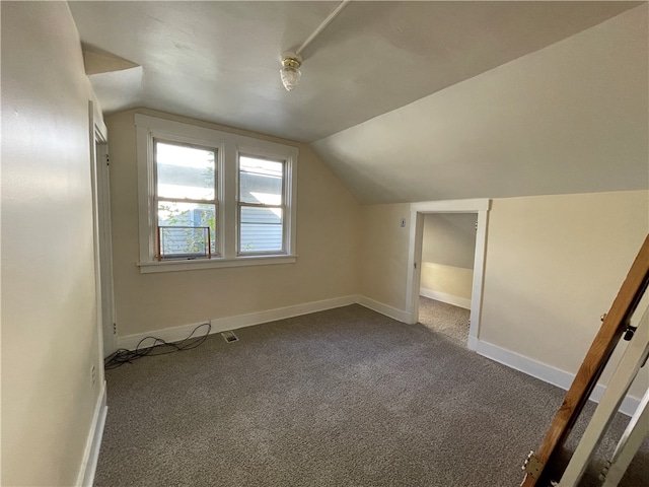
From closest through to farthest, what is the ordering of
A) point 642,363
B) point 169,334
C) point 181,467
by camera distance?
1. point 642,363
2. point 181,467
3. point 169,334

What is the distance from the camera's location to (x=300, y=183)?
149 inches

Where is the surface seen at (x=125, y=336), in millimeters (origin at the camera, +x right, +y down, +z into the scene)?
(-1999, 931, 2748)

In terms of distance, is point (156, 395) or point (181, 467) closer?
point (181, 467)

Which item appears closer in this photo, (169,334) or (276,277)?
(169,334)

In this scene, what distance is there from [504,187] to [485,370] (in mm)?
1758

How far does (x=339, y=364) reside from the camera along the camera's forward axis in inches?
104

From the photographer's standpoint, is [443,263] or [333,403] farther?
[443,263]

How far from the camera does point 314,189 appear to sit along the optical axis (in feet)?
12.9

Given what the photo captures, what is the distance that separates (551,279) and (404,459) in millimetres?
2033

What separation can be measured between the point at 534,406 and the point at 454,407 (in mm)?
639

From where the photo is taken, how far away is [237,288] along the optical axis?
3395 millimetres

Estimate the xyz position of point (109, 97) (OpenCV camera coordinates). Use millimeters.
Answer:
(-1676, -1132, 2131)

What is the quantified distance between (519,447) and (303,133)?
3.35 metres

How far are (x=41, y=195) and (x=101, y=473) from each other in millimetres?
1521

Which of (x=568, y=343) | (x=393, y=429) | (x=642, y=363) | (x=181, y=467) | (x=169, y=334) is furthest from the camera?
(x=169, y=334)

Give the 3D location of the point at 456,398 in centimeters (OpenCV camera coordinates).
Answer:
(106, 123, 219)

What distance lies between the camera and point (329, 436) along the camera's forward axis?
1.77m

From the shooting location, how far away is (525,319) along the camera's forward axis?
2645 millimetres

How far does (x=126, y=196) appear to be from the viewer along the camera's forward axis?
2664mm

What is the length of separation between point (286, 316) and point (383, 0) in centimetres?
342

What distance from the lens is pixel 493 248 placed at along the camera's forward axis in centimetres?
286

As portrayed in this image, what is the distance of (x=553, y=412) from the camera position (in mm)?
2047
